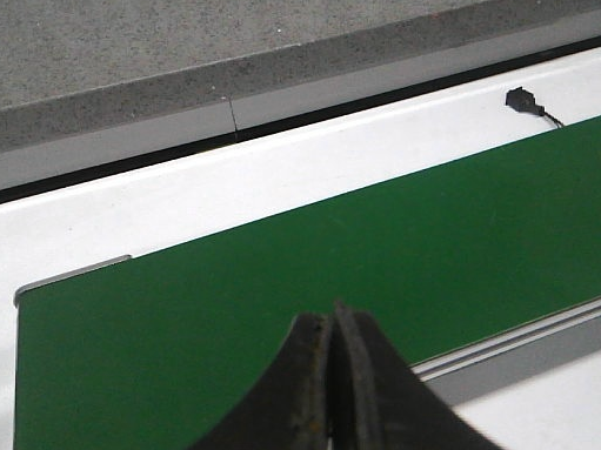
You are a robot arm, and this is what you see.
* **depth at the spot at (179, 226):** 20.5 inches.
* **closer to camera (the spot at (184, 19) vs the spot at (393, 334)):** The spot at (393, 334).
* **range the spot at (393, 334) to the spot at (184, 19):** 15.7 inches.
